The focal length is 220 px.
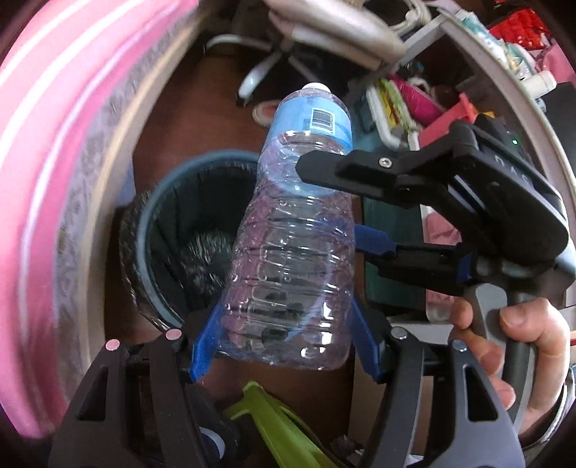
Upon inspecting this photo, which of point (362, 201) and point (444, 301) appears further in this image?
point (362, 201)

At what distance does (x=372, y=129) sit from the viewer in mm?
664

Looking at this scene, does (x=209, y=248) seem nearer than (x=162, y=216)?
No

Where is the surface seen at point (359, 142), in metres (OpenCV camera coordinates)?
(0.268, -0.338, 0.736)

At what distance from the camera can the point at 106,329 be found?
36.8cm

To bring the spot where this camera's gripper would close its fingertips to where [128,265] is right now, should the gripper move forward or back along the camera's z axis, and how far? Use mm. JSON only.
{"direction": "forward", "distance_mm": 73}

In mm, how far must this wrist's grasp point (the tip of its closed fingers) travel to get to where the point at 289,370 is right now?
557

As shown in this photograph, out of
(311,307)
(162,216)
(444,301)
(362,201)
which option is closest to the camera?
(311,307)

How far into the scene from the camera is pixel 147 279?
208mm

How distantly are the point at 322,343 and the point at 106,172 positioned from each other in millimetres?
360

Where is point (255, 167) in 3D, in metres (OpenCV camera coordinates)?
(-0.047, -0.101, 0.320)

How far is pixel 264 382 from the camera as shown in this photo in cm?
51.6

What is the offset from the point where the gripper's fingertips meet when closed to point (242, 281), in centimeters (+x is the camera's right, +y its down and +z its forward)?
(-1.9, -1.4, -3.6)

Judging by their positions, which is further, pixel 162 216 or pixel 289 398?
pixel 289 398

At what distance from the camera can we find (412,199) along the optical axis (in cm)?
8.5

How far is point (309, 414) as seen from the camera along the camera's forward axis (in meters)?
0.540

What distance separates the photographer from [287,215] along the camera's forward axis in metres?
0.099

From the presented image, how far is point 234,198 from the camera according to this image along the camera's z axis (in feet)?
1.318

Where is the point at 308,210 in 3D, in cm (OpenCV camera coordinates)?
(1.0, -1.1, 9.9)

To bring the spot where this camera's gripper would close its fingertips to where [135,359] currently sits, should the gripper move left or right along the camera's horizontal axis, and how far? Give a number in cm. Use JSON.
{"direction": "left", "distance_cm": 5.5}

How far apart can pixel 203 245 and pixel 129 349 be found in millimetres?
481

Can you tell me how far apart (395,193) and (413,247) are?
0.238 feet

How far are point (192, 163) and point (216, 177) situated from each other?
0.202ft

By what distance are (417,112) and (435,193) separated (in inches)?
29.03

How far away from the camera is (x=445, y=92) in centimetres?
51.9

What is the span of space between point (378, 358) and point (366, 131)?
78.3 centimetres

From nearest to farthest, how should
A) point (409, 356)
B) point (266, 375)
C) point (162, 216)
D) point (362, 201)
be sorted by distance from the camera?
point (409, 356) < point (162, 216) < point (266, 375) < point (362, 201)
